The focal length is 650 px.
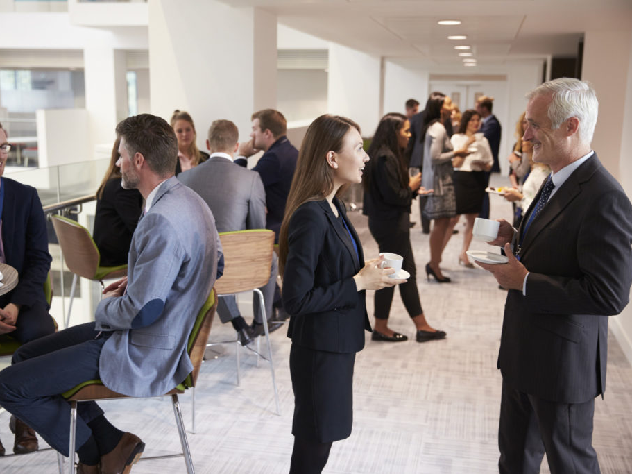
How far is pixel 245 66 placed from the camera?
4.81 m

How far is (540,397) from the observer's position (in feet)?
6.67

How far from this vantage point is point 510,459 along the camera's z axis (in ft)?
7.39

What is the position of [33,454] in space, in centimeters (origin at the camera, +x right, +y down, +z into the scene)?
(-126, 97, 290)

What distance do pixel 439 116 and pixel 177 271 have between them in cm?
458

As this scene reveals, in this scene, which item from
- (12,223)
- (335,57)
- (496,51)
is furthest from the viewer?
(335,57)

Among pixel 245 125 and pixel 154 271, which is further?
pixel 245 125

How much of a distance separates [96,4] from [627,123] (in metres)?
12.5

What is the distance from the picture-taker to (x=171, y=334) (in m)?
2.22

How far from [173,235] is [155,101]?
3.16 m

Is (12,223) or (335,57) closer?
(12,223)

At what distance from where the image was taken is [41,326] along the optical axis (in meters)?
2.80

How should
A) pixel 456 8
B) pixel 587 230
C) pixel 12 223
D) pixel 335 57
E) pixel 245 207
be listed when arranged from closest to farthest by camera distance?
pixel 587 230 → pixel 12 223 → pixel 245 207 → pixel 456 8 → pixel 335 57

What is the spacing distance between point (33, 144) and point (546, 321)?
51.4 ft

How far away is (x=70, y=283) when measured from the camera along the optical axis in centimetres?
465

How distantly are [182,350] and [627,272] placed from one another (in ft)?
4.70

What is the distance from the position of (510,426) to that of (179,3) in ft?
12.9

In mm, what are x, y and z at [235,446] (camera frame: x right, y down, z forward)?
(-375, 977, 3036)

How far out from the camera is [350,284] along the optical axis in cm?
194

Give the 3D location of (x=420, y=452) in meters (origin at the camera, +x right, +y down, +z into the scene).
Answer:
(0.48, 0.99, 3.01)

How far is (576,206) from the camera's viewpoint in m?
1.89

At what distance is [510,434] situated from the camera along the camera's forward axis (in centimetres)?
224

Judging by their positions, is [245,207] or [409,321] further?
[409,321]
